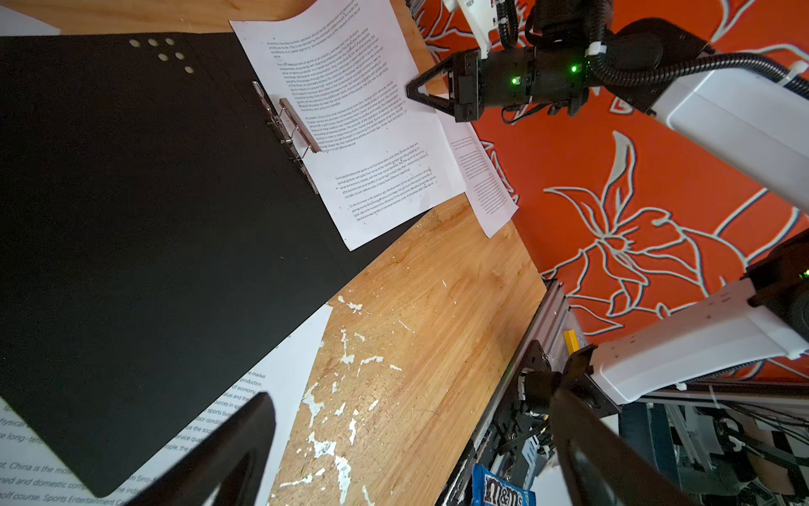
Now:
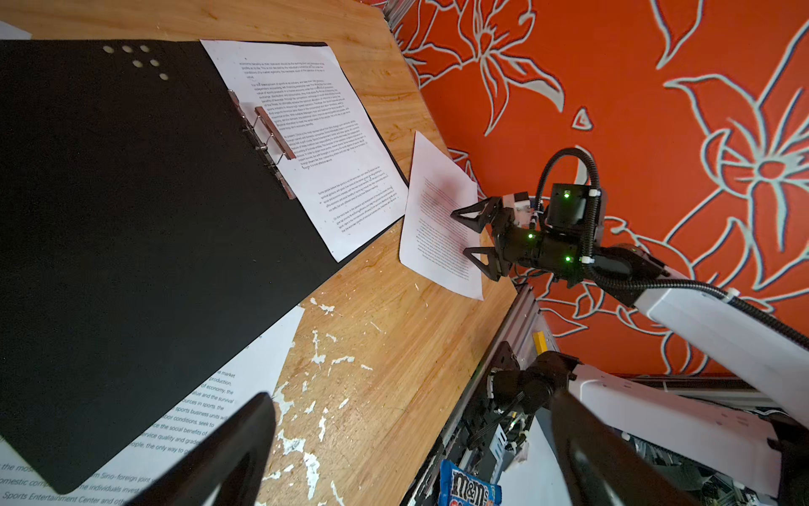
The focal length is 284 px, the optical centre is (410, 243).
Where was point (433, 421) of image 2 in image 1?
[464, 423]
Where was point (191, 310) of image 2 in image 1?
[220, 309]
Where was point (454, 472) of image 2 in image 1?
[486, 477]
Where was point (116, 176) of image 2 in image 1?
[145, 172]
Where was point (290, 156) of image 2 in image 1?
[315, 149]
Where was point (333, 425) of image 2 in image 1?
[363, 427]
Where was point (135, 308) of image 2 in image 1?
[166, 307]
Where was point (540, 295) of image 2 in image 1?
[570, 292]
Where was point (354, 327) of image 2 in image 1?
[382, 326]
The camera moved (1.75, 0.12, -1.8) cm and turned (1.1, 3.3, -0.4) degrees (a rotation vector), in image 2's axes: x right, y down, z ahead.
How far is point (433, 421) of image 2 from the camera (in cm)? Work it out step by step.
In image 1: (464, 423)
Lens distortion: small, but non-square pixels can throw off triangulation
Depth ≈ 41.6 cm
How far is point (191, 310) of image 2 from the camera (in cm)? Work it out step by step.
In image 1: (220, 309)
Lens distortion: small
Without the rotation = (220, 309) rotated by (-1.1, -3.3, 0.4) degrees = (194, 316)
Disparity in y = 316 - 310 = 6 px, too small to triangulate
Depth ≈ 26.2 cm
